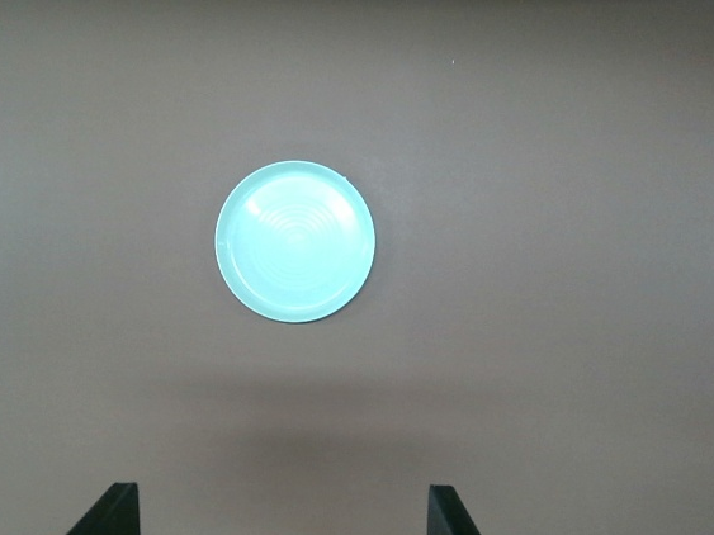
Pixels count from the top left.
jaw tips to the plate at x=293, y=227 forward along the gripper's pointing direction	423 millimetres
